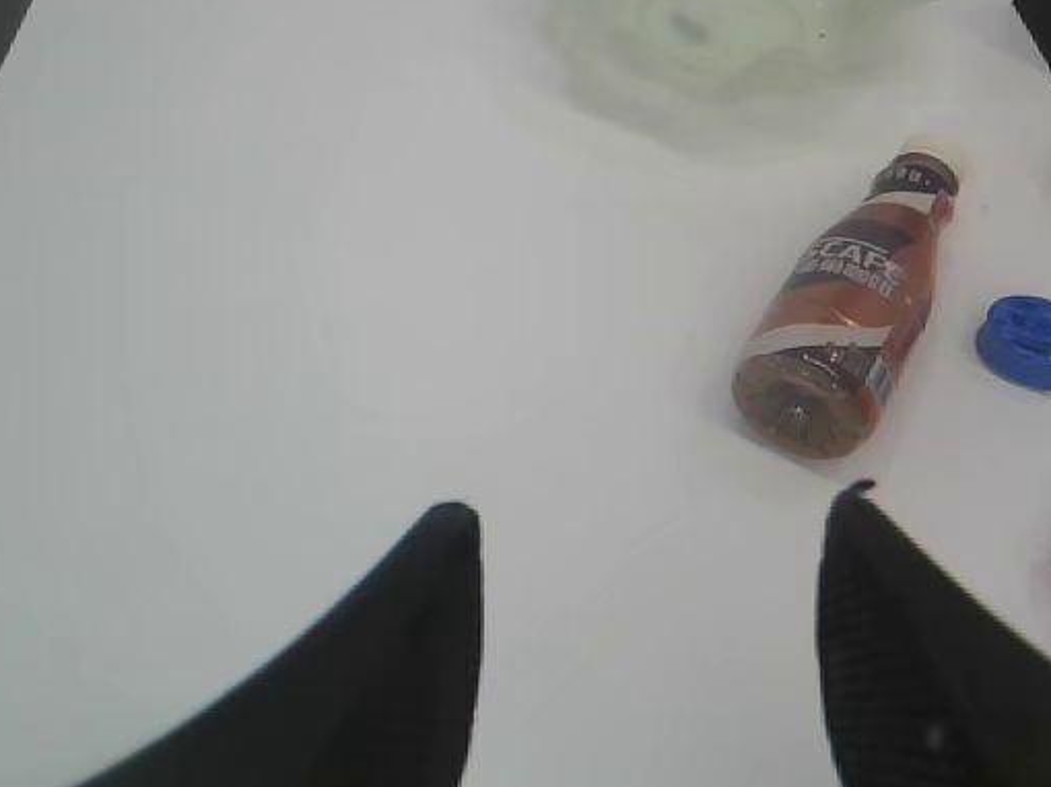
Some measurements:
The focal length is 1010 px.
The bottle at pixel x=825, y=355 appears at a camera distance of 365 mm.
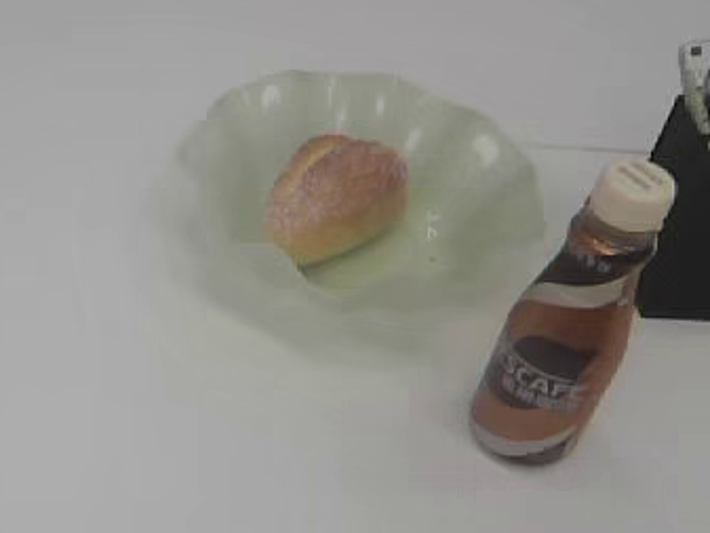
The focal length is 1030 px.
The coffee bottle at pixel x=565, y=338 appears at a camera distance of 480 mm.
